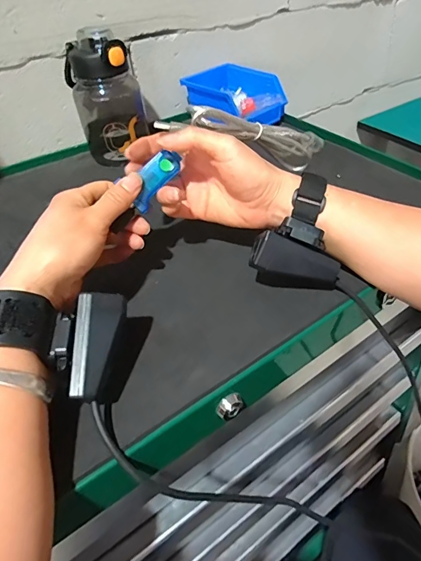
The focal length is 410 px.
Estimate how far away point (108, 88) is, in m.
0.53
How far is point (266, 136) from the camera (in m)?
0.37
